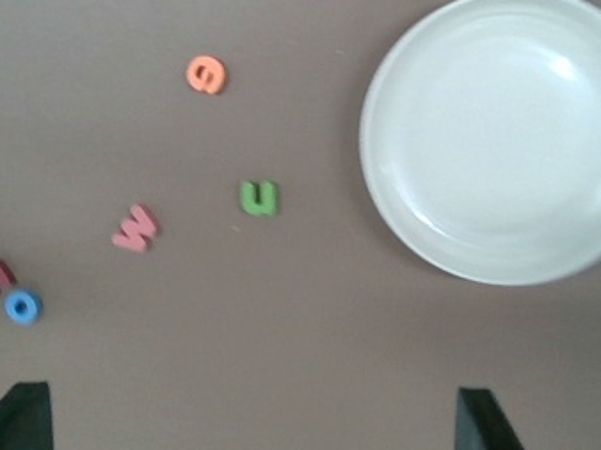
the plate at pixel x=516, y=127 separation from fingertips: 355 millimetres
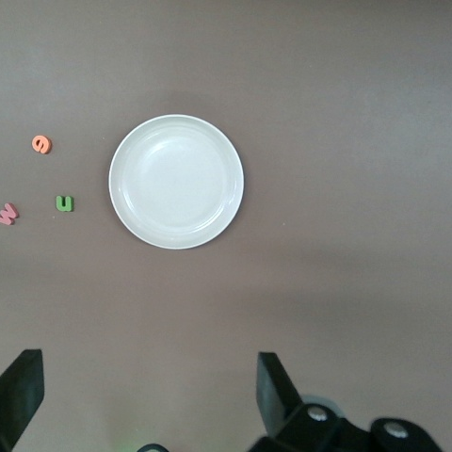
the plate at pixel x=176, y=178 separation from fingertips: 414 millimetres
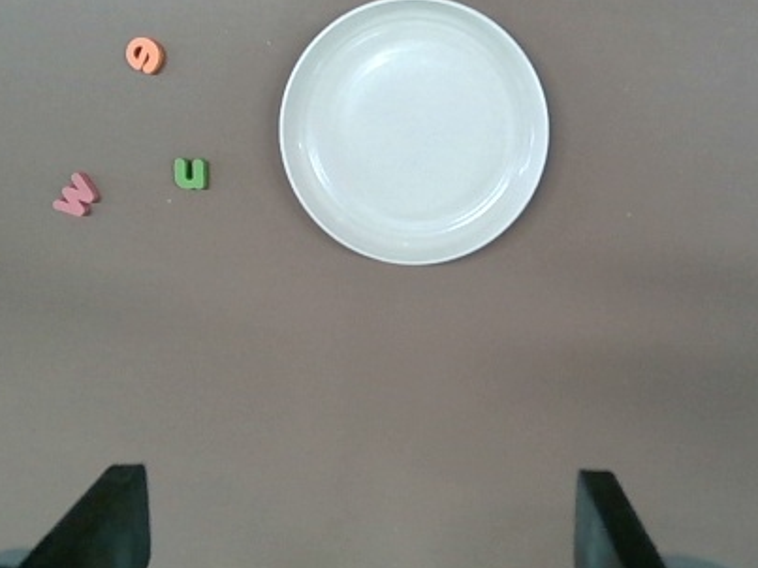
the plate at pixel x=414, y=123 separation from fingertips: 414 millimetres
